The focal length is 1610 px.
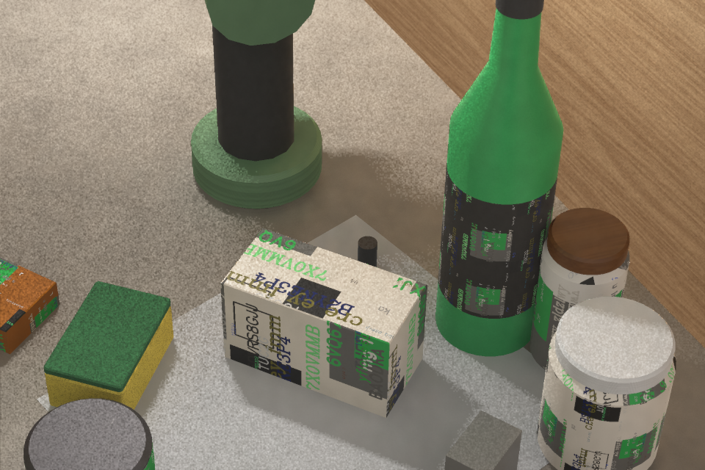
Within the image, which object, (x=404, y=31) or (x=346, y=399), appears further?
(x=404, y=31)

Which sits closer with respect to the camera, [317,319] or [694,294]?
[317,319]

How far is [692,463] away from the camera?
1104 millimetres

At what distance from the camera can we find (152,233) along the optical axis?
126.3 centimetres

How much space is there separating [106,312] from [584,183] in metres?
0.632

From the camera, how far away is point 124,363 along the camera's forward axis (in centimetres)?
110.7

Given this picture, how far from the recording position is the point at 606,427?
40.94 inches

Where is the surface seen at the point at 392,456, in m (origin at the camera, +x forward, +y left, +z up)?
(1.104, -0.028, -0.152)

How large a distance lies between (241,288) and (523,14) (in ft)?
0.913

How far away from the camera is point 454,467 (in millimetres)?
1053

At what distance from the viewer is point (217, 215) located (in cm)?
127.9

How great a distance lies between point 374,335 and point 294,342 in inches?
2.72

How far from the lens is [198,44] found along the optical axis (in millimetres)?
1443

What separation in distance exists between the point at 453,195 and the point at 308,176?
220mm

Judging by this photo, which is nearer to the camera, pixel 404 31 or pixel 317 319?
pixel 317 319

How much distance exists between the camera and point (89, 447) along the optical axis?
3.479 feet

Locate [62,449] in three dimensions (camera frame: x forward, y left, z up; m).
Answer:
(1.059, 0.191, -0.142)
